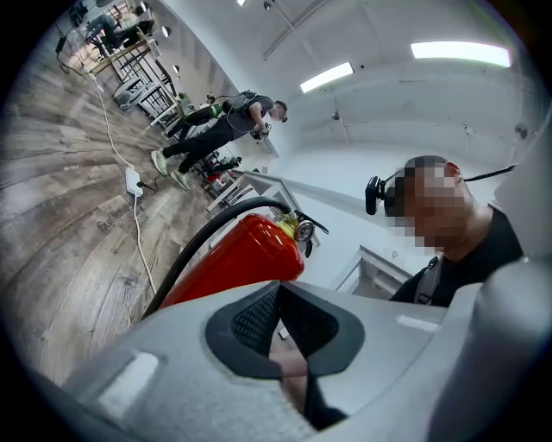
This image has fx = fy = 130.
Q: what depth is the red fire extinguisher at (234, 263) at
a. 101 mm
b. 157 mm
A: b. 157 mm
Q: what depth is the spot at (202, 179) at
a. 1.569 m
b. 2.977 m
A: b. 2.977 m
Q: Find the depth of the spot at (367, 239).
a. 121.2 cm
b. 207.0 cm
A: a. 121.2 cm
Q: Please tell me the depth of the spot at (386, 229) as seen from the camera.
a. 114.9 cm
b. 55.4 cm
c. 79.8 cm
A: a. 114.9 cm
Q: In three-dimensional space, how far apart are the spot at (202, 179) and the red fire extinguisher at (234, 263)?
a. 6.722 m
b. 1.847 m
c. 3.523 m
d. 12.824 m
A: c. 3.523 m
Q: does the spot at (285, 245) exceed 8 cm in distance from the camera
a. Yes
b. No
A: a. Yes
